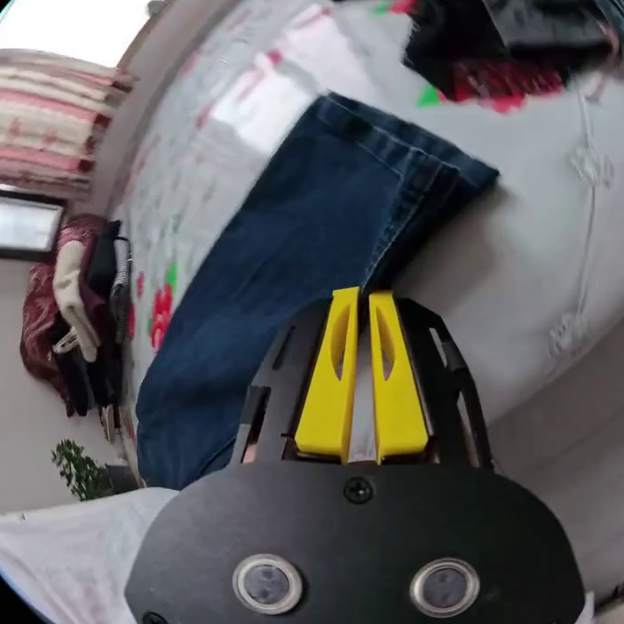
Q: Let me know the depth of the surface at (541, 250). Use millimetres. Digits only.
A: 103
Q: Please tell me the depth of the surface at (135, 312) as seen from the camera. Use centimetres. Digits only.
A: 65.7
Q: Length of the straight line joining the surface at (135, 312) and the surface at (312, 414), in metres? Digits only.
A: 0.792
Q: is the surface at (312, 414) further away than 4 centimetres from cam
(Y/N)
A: Y
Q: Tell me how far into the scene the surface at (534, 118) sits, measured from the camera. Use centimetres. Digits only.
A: 9.3
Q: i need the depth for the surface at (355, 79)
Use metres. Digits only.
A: 0.198
